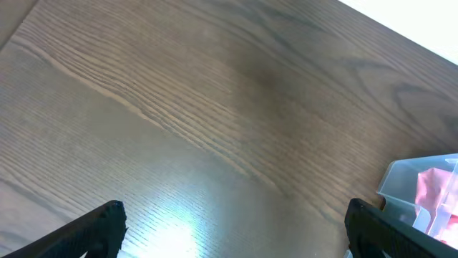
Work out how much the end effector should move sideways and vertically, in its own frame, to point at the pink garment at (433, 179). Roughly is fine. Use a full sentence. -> The gripper should go 11 inches to the right and 5 inches down.
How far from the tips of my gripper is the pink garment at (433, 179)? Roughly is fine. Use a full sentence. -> The distance separating the pink garment at (433, 179) from the fingertips is 15 inches.
